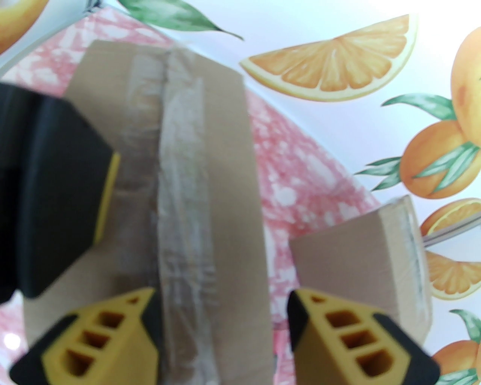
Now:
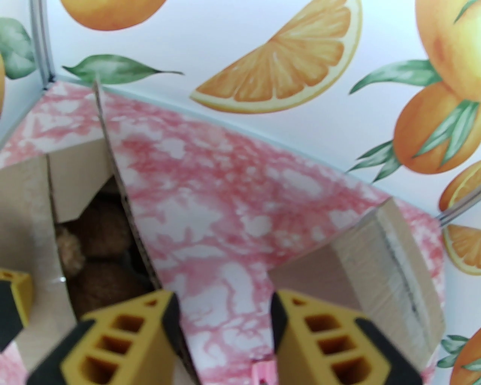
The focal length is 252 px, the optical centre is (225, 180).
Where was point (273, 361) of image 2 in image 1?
[285, 333]
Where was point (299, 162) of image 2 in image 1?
[320, 152]
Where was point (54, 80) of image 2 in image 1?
[101, 6]
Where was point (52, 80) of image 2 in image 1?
[99, 6]
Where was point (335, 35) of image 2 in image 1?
[387, 54]
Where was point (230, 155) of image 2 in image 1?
[267, 126]
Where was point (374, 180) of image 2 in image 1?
[373, 189]
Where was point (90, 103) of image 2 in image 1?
[141, 36]
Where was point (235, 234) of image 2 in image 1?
[266, 198]
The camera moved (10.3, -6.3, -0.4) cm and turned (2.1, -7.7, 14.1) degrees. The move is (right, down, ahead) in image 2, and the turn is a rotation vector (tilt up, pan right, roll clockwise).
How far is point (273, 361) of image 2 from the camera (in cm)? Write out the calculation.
Same point in image 1: (285, 333)
Lens distortion: too large to triangulate
Estimated depth ≈ 27.8 cm
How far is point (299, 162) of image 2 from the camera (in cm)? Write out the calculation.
Same point in image 1: (320, 152)
Lens distortion: too large to triangulate
Estimated depth ≈ 47.7 cm
